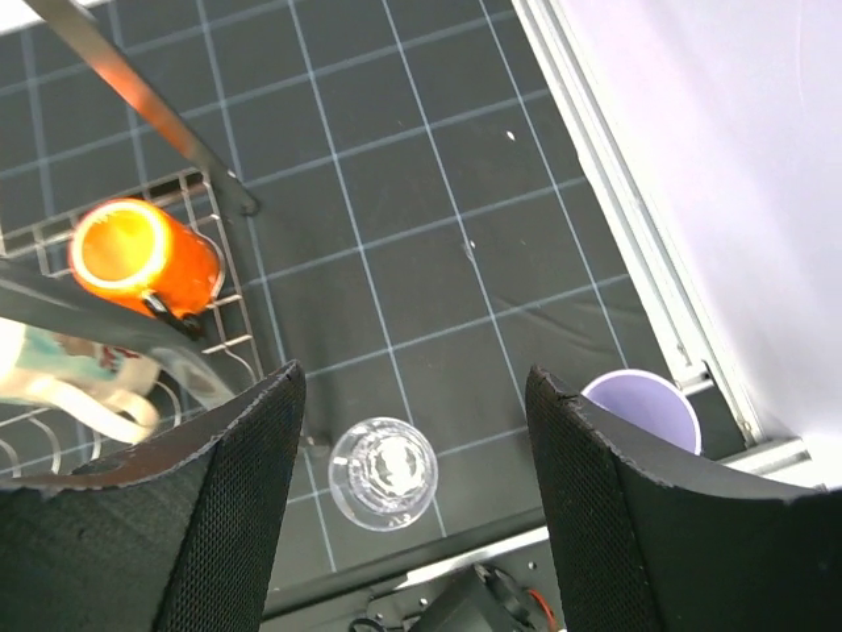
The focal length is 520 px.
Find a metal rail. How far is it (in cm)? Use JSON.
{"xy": [632, 237], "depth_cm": 51.2}
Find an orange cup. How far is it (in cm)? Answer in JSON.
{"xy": [133, 254], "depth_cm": 40.3}
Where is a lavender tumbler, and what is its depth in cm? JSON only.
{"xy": [641, 410], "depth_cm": 38.2}
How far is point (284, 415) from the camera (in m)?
0.127
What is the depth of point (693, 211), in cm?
48.4
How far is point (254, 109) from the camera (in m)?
0.569
